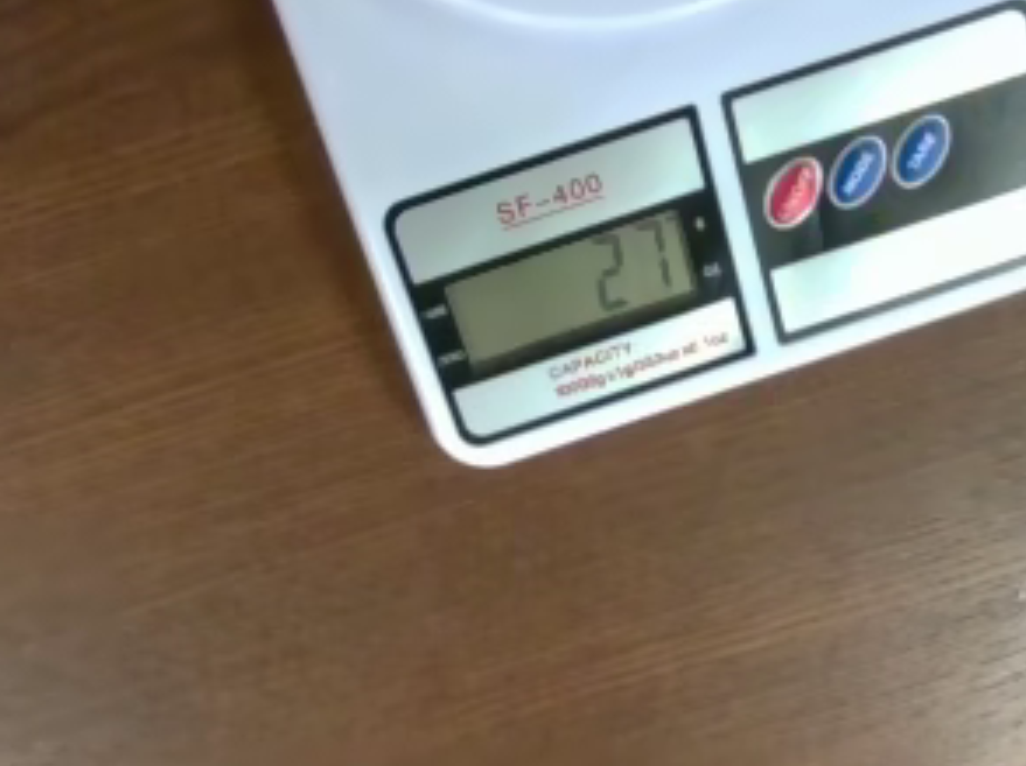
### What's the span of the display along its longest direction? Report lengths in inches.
2.0 inches

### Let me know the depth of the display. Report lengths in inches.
9.6 inches

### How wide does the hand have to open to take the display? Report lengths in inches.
0.7 inches

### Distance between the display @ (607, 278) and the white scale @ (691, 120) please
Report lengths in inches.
1.4 inches

